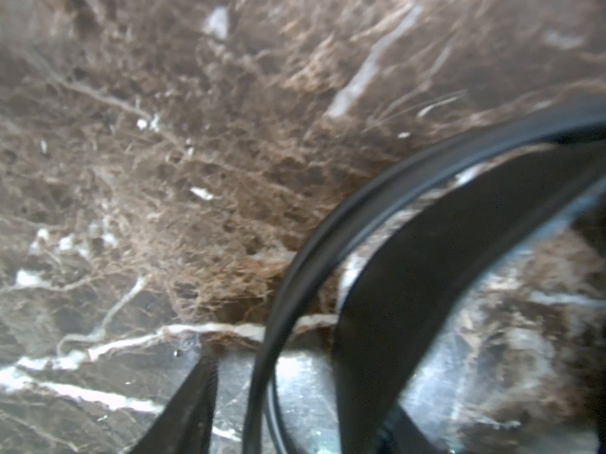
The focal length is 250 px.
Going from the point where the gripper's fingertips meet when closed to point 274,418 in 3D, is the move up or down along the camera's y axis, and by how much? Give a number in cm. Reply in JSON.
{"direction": "down", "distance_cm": 2.3}

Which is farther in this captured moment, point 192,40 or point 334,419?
point 334,419

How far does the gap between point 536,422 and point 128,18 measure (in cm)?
21.9

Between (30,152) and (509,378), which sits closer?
(30,152)

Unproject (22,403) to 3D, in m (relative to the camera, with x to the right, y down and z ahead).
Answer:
(-0.111, 0.065, 0.091)

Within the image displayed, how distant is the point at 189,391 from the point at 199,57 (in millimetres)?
98

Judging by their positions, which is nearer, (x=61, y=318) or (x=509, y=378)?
(x=61, y=318)

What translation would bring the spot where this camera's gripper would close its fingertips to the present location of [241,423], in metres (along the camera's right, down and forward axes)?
(-0.017, 0.027, 0.011)

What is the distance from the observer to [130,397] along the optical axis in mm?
96

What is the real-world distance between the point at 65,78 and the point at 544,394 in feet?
0.719

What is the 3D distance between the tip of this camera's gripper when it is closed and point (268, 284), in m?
0.031

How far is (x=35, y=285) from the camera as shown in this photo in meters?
0.083

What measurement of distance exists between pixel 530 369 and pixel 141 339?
162mm

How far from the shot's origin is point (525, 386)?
0.393ft

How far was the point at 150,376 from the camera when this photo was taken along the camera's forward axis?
0.096 m

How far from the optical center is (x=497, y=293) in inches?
4.28

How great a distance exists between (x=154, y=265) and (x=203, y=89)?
0.060 meters

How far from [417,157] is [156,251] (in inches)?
3.86

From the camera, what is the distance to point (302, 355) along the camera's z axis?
0.337ft

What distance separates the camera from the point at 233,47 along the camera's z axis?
7.9 cm

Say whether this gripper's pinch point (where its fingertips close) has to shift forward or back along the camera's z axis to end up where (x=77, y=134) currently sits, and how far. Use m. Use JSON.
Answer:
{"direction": "back", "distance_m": 0.017}

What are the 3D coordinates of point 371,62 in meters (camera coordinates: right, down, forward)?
(0.022, -0.051, 0.086)

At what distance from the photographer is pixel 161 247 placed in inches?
3.43

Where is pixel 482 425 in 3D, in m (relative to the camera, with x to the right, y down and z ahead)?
(0.080, 0.083, 0.121)

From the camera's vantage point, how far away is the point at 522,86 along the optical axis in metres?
0.094
